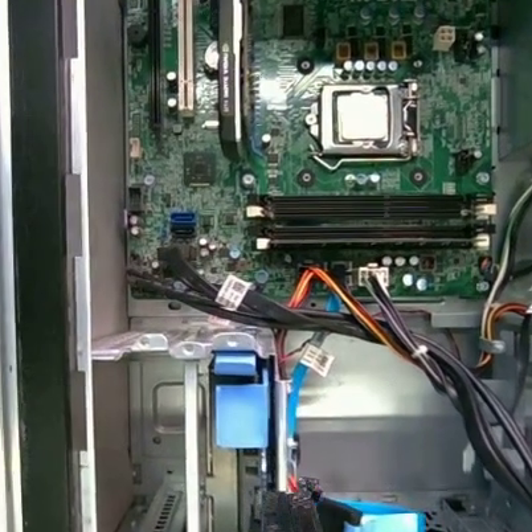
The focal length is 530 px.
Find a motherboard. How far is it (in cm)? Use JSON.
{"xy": [311, 122], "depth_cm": 35.1}
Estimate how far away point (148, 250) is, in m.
0.354
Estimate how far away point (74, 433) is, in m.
0.206
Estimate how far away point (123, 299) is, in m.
0.350
